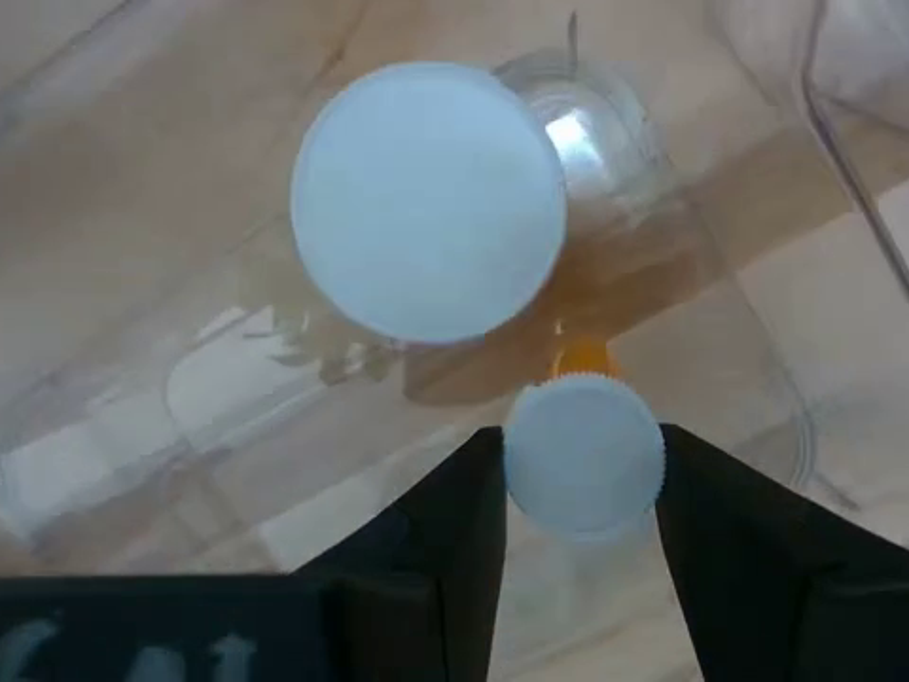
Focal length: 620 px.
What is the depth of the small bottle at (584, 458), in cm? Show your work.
Physical span ≈ 2.7 cm
Opposite edges: (535, 385), (628, 523)
Span in pixels = √((628 - 535)² + (523 - 385)²) = 166 px
Depth = focal length × physical span / span in pixels = 620 × 2.7 / 166 = 10.1 cm
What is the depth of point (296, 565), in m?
0.19
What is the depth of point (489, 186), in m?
0.10
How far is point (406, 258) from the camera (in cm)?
9.9
